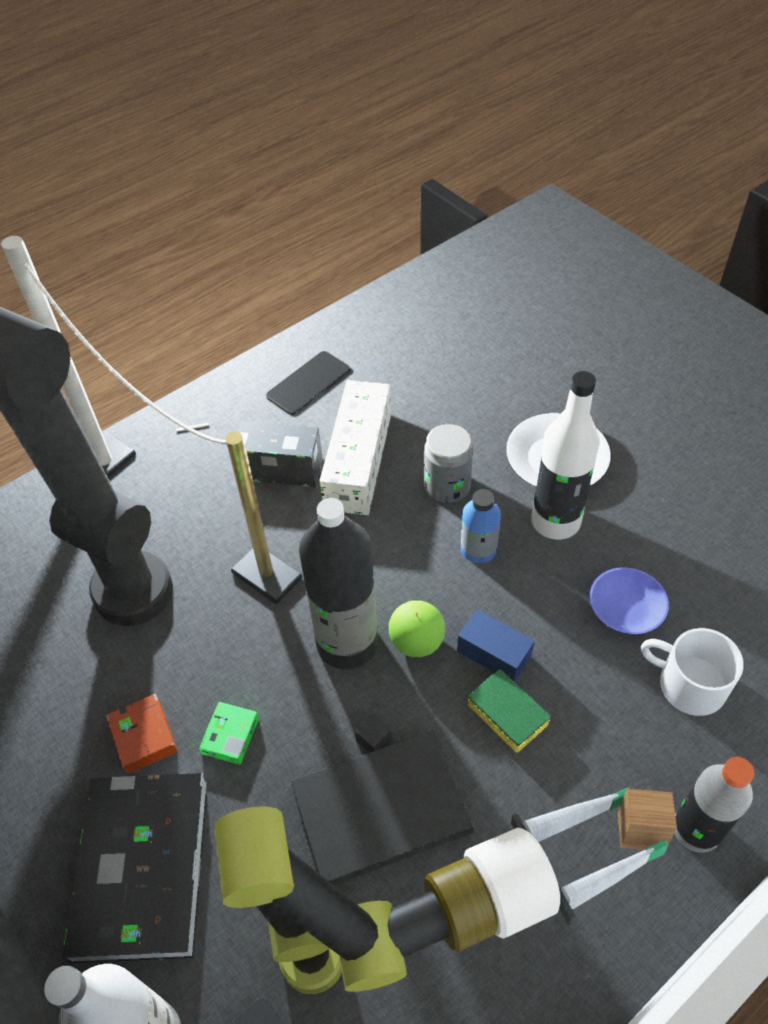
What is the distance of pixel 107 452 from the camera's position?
1483mm

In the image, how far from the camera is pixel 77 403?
4.525ft

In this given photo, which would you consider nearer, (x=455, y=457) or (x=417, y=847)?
(x=417, y=847)

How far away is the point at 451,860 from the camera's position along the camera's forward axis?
1120 millimetres

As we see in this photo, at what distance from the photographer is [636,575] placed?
1.333 metres

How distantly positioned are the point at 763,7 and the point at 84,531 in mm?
3691

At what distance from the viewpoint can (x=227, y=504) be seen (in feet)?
4.784

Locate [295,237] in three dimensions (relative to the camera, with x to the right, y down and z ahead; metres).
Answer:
(-0.273, -0.847, 2.855)

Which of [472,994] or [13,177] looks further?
[13,177]

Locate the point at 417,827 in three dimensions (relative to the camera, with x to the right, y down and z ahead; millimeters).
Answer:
(41, 383, 1122)

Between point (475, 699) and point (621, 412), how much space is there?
59.9cm

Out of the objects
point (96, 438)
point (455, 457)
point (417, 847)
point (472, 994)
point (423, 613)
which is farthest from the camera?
point (96, 438)

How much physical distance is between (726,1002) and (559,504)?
0.884 m

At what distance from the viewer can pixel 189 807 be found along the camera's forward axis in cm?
113.7

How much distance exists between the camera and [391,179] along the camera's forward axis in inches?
119.03

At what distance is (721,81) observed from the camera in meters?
3.323

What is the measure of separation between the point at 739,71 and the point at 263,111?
173.1cm
